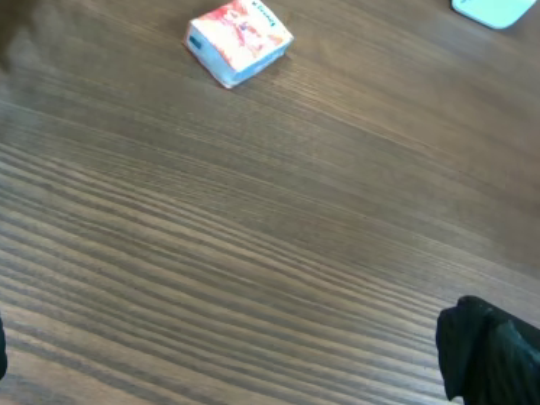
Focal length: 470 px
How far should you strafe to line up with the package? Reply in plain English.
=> To line the gripper up with the package, it needs to move 0.7 cm to the right.
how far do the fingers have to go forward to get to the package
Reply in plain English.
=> Ignoring sideways offset, the package is ahead of the fingertips along the gripper's pointing direction by 28.3 cm.
